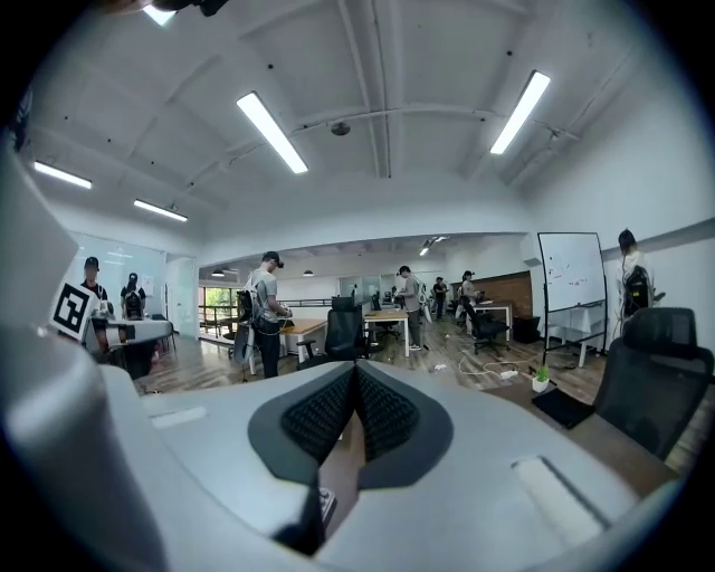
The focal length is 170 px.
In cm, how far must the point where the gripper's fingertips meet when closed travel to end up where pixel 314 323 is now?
253.1

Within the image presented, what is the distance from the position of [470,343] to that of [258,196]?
5.79m

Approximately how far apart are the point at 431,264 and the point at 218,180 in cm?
605.8

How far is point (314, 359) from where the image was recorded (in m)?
1.78

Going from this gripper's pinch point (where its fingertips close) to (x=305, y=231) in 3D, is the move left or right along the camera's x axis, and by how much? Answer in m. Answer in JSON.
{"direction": "left", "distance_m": 1.043}

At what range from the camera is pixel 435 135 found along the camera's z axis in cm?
193.1

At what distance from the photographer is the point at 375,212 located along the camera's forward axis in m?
2.93

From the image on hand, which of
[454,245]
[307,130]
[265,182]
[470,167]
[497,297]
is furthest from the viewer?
[454,245]

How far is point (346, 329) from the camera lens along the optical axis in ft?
6.07

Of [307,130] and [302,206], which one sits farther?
[302,206]

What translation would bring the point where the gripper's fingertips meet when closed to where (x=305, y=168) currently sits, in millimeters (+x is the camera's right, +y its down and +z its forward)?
(-673, -1521, 1764)

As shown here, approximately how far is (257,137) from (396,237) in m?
2.87

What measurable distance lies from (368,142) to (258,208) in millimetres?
2830

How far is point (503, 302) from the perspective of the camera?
132.54 inches

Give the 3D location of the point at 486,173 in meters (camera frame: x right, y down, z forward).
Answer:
(2.514, -2.131, 2.485)

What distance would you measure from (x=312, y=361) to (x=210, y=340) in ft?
13.70

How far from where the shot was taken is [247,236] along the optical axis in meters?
3.47

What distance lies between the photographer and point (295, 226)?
10.602 feet

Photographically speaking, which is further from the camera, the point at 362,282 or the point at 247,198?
the point at 362,282

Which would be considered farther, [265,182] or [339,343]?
[265,182]

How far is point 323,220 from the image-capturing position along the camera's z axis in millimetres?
3123

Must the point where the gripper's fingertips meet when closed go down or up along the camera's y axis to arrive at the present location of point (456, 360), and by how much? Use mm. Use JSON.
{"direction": "down", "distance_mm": 1183}

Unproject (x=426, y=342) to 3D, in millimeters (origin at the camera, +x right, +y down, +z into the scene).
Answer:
(1484, 1323, 3425)

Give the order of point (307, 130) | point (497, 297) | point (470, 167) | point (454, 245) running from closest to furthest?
1. point (307, 130)
2. point (470, 167)
3. point (497, 297)
4. point (454, 245)

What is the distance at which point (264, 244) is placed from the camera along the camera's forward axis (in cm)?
335.6

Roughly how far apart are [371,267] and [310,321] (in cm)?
321.3

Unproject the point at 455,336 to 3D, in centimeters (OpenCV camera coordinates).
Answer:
(227.9, 129.0, 354.3)
